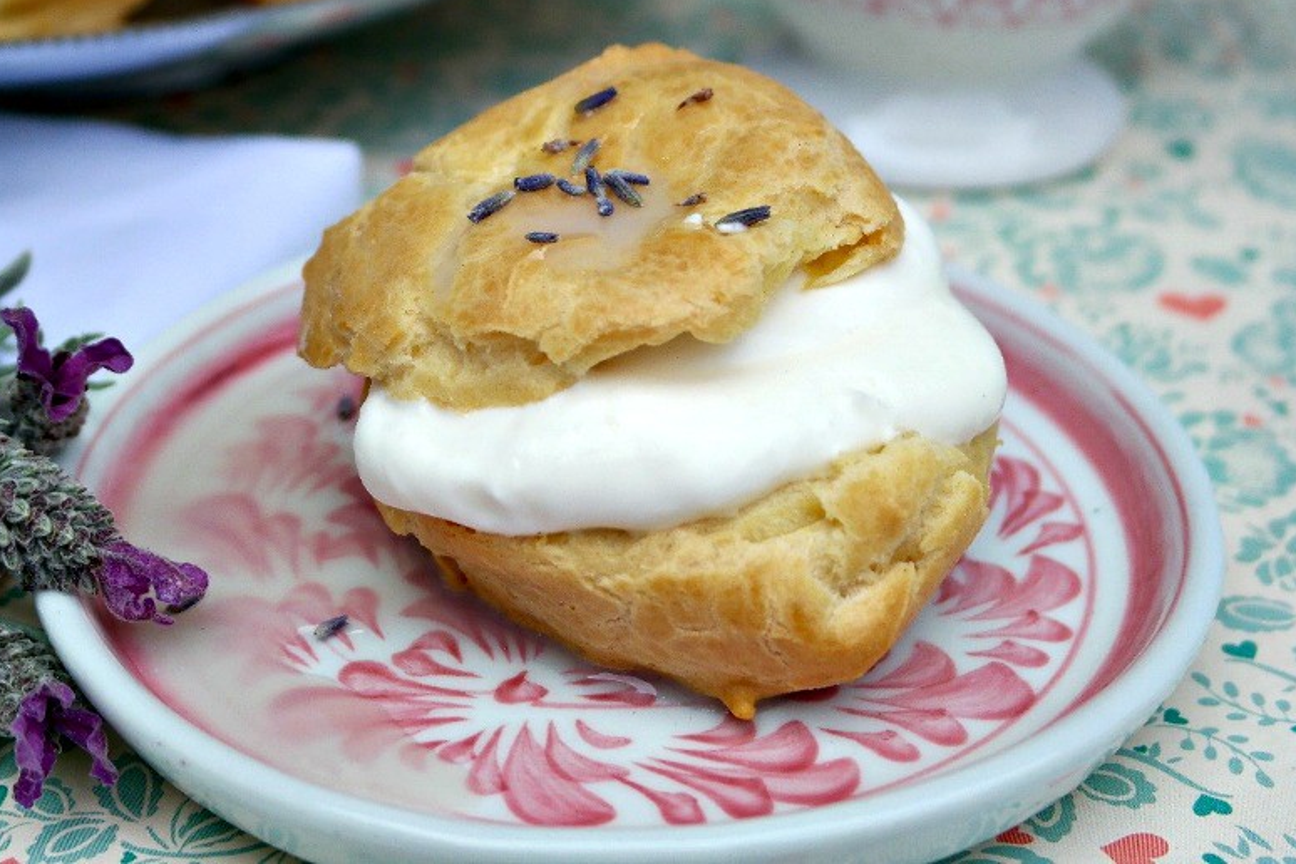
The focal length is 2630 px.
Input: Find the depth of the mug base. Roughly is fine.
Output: approx. 48cm
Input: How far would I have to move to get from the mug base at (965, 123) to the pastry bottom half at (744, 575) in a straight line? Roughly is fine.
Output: approx. 19cm
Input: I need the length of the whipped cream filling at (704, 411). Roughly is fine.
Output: approx. 8cm
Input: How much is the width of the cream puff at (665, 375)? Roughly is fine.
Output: approx. 8cm
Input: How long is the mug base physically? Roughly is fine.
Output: approx. 7cm
